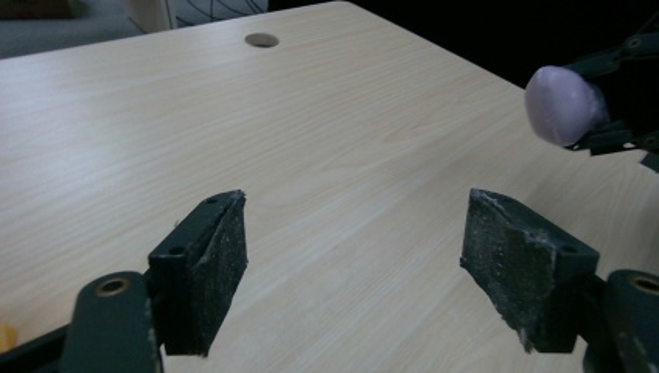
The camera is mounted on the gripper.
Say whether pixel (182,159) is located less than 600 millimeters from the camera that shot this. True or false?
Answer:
True
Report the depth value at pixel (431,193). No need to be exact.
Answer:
~316 millimeters
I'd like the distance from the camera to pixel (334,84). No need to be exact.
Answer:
~430 millimeters
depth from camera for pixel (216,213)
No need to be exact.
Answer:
~83 millimeters
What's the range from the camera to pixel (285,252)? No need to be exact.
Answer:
~252 millimeters
